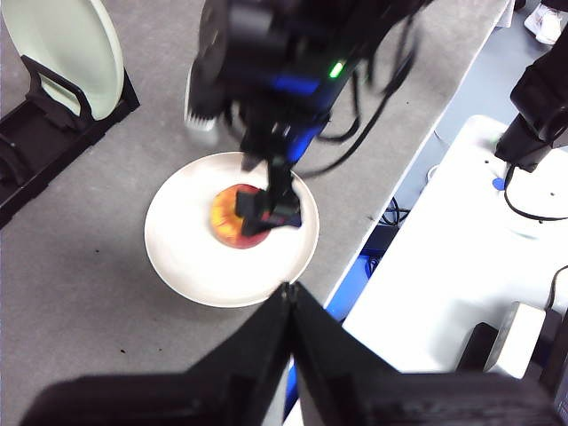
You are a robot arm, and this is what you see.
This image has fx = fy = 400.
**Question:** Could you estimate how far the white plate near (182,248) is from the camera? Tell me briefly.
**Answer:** That's 466 mm.

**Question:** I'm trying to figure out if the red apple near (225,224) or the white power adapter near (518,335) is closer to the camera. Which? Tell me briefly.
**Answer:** Pretty sure it's the white power adapter.

